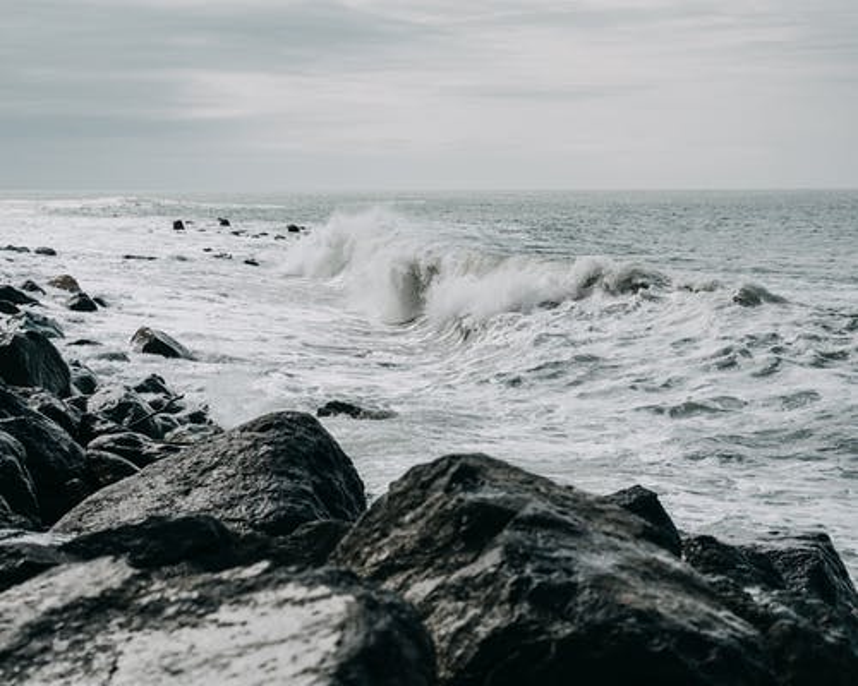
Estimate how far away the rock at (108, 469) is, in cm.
812.5
